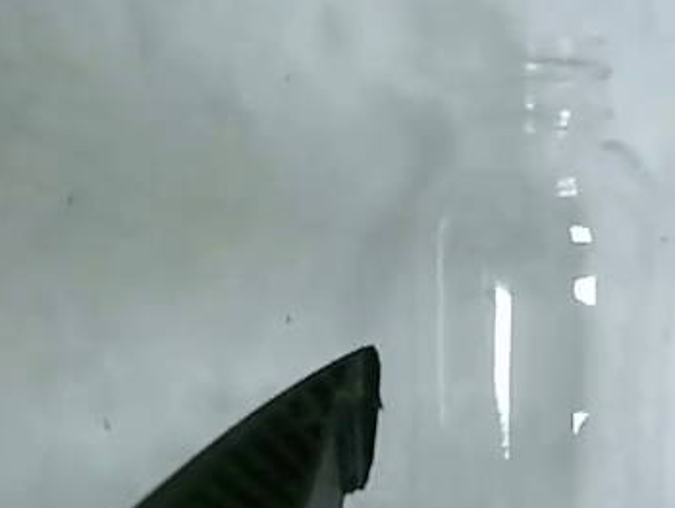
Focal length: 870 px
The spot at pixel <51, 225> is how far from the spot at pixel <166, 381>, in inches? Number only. 1.4
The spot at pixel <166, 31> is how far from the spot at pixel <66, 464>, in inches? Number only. 3.3
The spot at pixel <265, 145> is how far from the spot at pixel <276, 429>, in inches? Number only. 2.3
